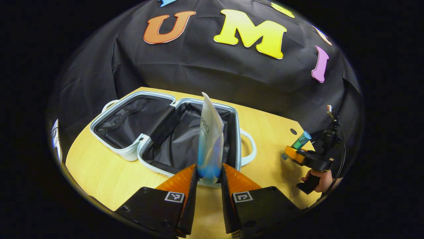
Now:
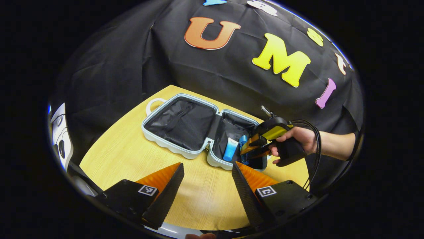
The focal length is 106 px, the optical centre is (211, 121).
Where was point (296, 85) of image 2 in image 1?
[279, 57]
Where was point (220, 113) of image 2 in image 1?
[175, 104]
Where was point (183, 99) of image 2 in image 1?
[142, 97]
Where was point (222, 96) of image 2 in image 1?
[192, 88]
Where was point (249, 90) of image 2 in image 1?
[220, 74]
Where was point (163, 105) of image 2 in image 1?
[116, 106]
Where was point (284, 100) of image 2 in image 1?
[270, 77]
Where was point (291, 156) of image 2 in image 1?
moved
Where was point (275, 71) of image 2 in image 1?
[246, 45]
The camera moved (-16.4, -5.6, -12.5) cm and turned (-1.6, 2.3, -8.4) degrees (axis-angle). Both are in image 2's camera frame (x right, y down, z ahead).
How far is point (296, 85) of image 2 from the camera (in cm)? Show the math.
In image 1: (279, 57)
Lens distortion: too large to triangulate
Depth by eye ≈ 46.9 cm
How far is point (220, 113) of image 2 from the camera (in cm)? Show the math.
In image 1: (175, 104)
Lens distortion: small
Without the rotation = (175, 104) rotated by (1.6, -2.3, 8.4) degrees = (173, 95)
Parallax in x = 173 - 220 = -47 px
Pixels from centre = 173 - 211 = -38 px
Depth = (focal length × move right - pixels from centre × move ahead) / parallax = (106 × (-16.4) - (-38) × (-12.5)) / (-47) = (-1738.4 - 475) / (-47) = -2213.4 / (-47) = 47.1 cm
